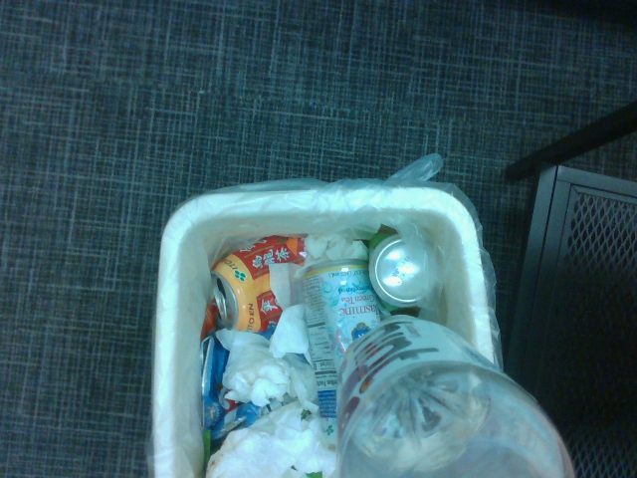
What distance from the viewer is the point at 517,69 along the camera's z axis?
1004mm

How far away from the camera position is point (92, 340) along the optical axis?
93.7 centimetres

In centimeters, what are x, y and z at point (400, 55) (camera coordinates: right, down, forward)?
(13.5, -30.3, 99.1)

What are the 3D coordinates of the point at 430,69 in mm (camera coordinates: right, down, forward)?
(184, -281, 994)

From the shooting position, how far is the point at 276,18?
0.98 meters

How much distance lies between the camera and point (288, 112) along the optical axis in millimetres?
975

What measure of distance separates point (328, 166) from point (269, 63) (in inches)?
7.56

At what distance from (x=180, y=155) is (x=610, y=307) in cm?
68.6

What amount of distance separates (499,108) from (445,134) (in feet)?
0.33

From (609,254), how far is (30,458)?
916 mm

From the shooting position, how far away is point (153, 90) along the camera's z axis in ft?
3.15

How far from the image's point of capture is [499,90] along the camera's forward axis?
1.00 meters

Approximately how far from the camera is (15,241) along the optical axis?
3.069 ft

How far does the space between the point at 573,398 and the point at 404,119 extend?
495mm

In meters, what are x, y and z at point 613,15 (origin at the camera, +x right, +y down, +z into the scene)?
(0.495, -0.377, 1.018)

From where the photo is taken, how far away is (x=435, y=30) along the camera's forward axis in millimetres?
997

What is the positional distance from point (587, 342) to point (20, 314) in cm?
84.6

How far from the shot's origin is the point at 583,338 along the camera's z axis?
0.88 meters
